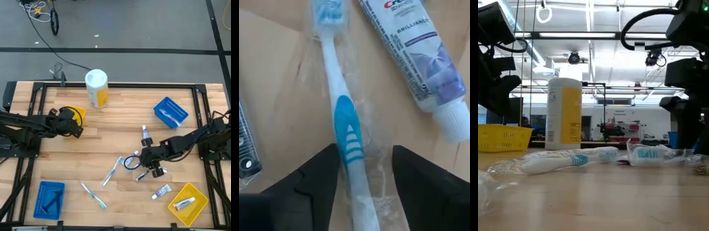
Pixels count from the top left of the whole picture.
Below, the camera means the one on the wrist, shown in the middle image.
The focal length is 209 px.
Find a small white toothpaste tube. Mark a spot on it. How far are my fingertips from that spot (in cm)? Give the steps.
Where the fingertips would meet: pixel (369, 152), depth ~ 10.9 cm
Small white toothpaste tube: pixel (422, 58), depth ~ 10.0 cm
Forward = object depth - fingertip depth = 10.0 - 10.9 = -0.9 cm
Right of the fingertips ~ 2.4 cm
Down from the fingertips ~ -4.7 cm
Straight-line distance = sqrt(forward**2 + right**2 + down**2) = sqrt((-0.9)**2 + 2.4**2 + (-4.7)**2) = 5.4 cm
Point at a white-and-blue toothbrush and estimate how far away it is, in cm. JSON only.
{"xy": [343, 122], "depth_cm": 9.6}
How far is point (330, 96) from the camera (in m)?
0.105
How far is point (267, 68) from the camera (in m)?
0.105
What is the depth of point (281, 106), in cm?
10.5
